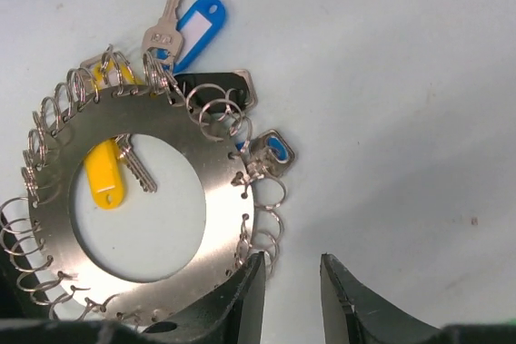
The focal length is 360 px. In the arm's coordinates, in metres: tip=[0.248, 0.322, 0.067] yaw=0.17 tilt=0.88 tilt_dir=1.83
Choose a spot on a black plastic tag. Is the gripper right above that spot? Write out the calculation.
Black plastic tag: at (206, 80)
Where the gripper would land: (303, 248)
Error right in the picture ≈ -0.052 m
Error up in the picture ≈ 0.094 m
Picture right, in the arm's axes = (cos(yaw), sin(yaw)) = (cos(0.17), sin(0.17)) = (0.986, 0.169)
Picture up, in the arm's axes = (-sin(yaw), cos(yaw)) = (-0.169, 0.986)
Move = error right × picture right + error up × picture up = -0.052 × (0.986, 0.169) + 0.094 × (-0.169, 0.986) = (-0.067, 0.084) m
New position = tip + move = (0.248, 0.322) + (-0.067, 0.084) = (0.181, 0.406) m
Distance to move = √((-0.067)² + 0.084²) = 0.107 m
Lined up (within 0.02 m)? 0.107 ≥ 0.02, so no
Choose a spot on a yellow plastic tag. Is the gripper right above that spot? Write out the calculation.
Yellow plastic tag: at (104, 177)
Where the gripper would land: (303, 248)
Error right in the picture ≈ -0.115 m
Error up in the picture ≈ 0.042 m
Picture right, in the arm's axes = (cos(yaw), sin(yaw)) = (cos(0.17), sin(0.17)) = (0.986, 0.169)
Picture up, in the arm's axes = (-sin(yaw), cos(yaw)) = (-0.169, 0.986)
Move = error right × picture right + error up × picture up = -0.115 × (0.986, 0.169) + 0.042 × (-0.169, 0.986) = (-0.120, 0.022) m
New position = tip + move = (0.248, 0.322) + (-0.120, 0.022) = (0.128, 0.344) m
Distance to move = √((-0.120)² + 0.022²) = 0.122 m
Lined up (within 0.02 m)? 0.122 ≥ 0.02, so no
